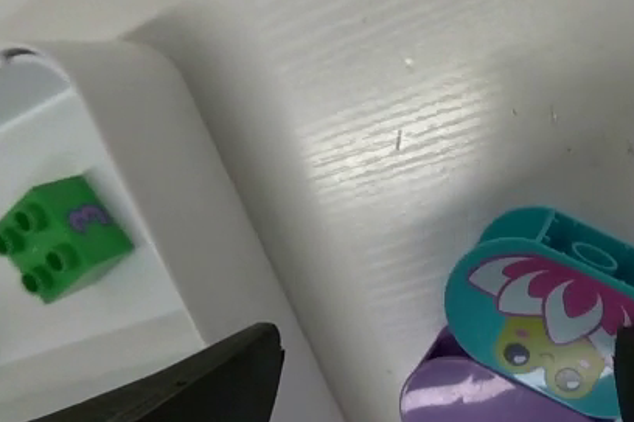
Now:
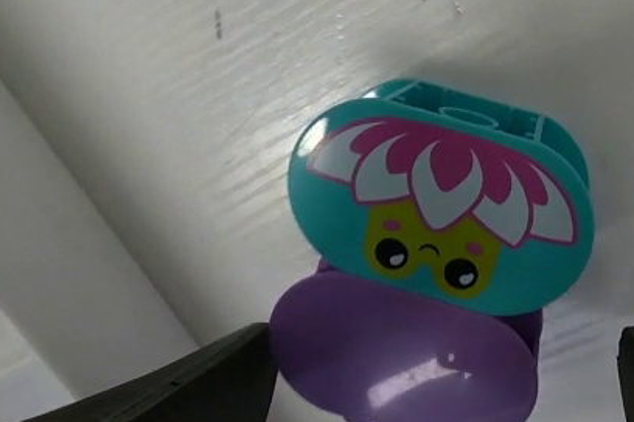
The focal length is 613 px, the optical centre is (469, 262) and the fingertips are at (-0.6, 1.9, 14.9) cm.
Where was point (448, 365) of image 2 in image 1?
out of view
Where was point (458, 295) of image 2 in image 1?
[562, 395]
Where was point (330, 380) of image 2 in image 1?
out of view
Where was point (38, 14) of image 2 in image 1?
[256, 108]
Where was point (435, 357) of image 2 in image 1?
out of view
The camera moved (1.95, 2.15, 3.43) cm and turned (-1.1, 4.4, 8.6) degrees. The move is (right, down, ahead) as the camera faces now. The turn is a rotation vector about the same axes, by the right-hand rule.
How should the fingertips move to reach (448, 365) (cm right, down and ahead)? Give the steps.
Same point in image 1: out of view, so can't triangulate
Depth ≈ 13.1 cm
Right of the camera = (x - centre x) × depth / focal length = (448 - 469) × 13.1 / 613 = -0.4 cm
Down from the camera = (y - centre y) × depth / focal length = (365 - 262) × 13.1 / 613 = 2.2 cm
Offset = (right, down, depth) - fingertips = (-0.4, 2.2, 13.1) - (-0.6, 1.9, 14.9) = (0.2, 0.3, -1.8) cm
Between the fingers? maybe
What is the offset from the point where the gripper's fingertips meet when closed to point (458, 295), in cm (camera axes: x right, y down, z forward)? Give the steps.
Same point in image 1: (562, 395)
Lens distortion: small
Corrected for the turn = (562, 395) rotated by (1.1, -4.4, -8.6) degrees = (532, 370)
Shift in y = 370 - 295 = 75 px
Pixels from centre = 370 - 262 = 108 px
Depth = (focal length × move down - pixels from centre × move ahead) / shift = (613 × 2.15 - 108 × 3.43) / 75 = (1317.95 - 370.44) / 75 = 947.51 / 75 = 12.6 cm
Right of the camera = (x - centre x) × depth / focal length = (458 - 469) × 12.6 / 613 = -0.2 cm
Down from the camera = (y - centre y) × depth / focal length = (295 - 262) × 12.6 / 613 = 0.7 cm
Offset = (right, down, depth) - fingertips = (-0.2, 0.7, 12.6) - (-0.6, 1.9, 14.9) = (0.4, -1.2, -2.3) cm
Between the fingers? no
